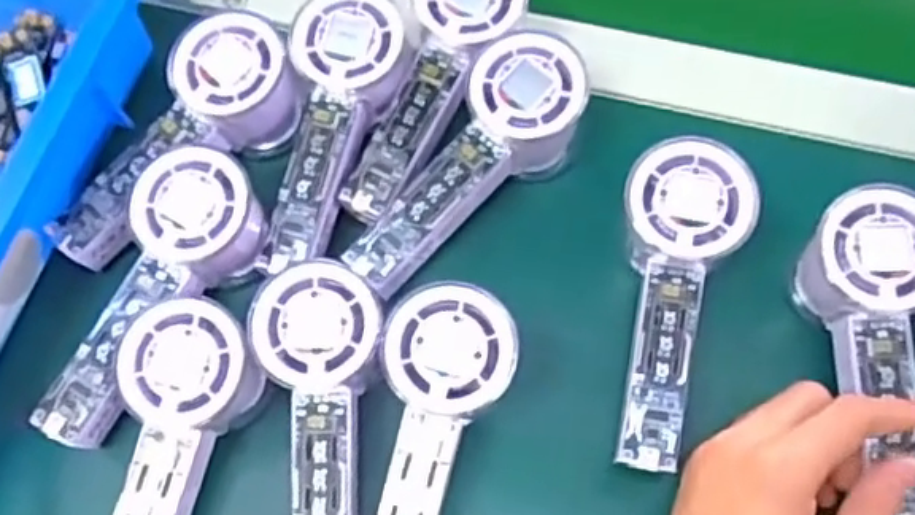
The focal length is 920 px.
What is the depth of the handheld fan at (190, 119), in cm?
46.6
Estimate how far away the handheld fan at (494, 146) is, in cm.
46.1
